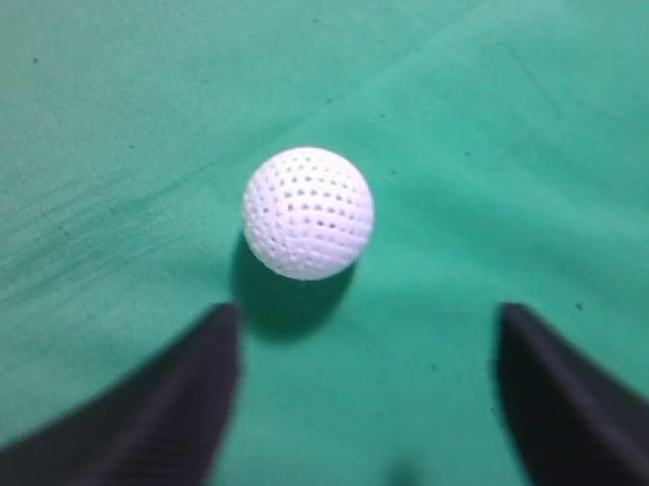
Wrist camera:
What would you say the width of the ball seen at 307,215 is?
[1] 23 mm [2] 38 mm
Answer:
2
